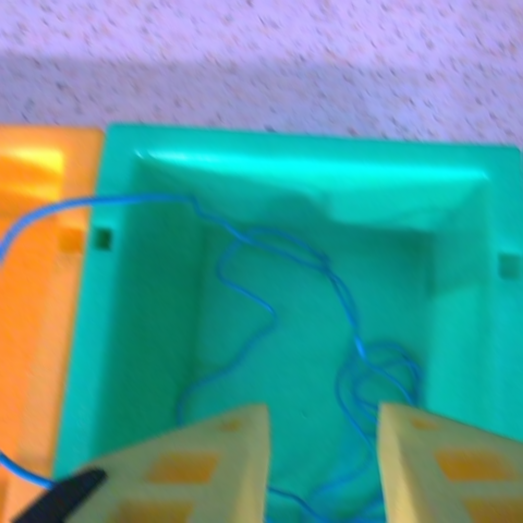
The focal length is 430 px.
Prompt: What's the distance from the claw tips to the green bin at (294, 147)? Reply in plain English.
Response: Distance from the claw tips to the green bin at (294, 147) is estimated at 73 mm.

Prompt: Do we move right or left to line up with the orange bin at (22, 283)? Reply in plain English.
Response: To bring the tool in line with the orange bin at (22, 283), nudge it left.

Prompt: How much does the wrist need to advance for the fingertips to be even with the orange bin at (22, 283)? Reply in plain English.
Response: The axial distance from the jaws to the orange bin at (22, 283) is 101 mm.

